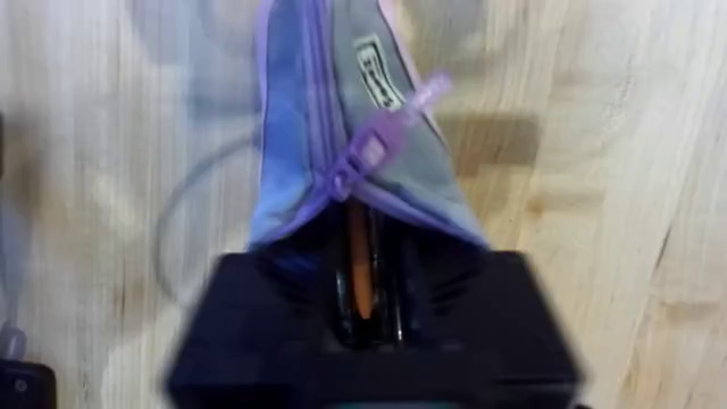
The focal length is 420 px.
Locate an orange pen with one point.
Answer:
(358,264)

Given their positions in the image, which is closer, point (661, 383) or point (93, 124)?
point (93, 124)

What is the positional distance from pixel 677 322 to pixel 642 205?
85 millimetres

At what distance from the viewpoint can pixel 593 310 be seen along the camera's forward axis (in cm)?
26.8

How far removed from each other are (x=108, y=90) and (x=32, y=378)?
199 millimetres

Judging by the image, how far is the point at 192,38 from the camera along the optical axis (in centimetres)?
23.5

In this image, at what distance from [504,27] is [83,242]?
28.7 cm

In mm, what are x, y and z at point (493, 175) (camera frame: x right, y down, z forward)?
(75, -14, 250)

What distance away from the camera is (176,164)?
0.824 ft

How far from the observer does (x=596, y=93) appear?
24.0cm

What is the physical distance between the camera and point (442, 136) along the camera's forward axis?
24.5 cm

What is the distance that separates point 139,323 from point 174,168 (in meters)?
0.109

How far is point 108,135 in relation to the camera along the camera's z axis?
0.248 m

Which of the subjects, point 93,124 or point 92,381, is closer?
point 93,124

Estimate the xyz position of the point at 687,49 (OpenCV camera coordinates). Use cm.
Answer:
(18.0, -8.4, 23.4)

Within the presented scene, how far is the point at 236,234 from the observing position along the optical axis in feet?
0.856

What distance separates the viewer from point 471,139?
0.246 meters
